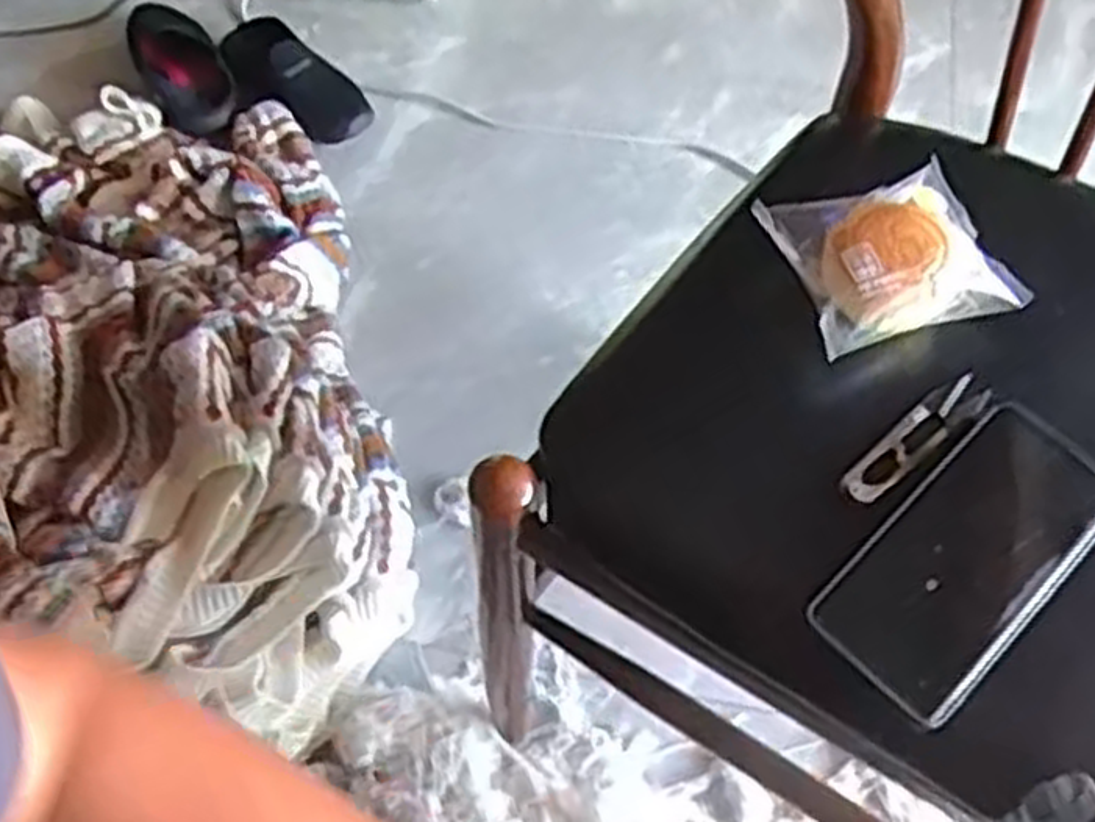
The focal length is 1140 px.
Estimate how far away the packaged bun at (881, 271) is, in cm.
62.0
